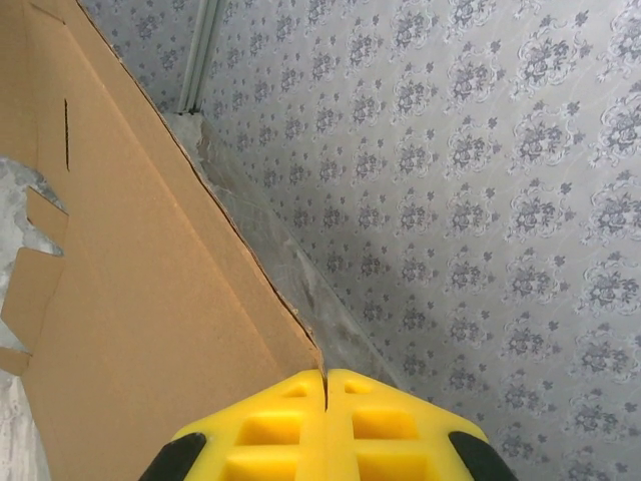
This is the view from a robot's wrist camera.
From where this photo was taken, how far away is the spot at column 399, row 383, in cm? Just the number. 67.6
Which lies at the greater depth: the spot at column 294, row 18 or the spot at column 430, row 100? spot at column 294, row 18
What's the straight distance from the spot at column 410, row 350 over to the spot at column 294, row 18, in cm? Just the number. 60.3
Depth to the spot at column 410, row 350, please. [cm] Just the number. 66.5
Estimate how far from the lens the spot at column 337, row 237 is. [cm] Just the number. 72.4
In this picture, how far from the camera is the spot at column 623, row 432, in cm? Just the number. 46.2
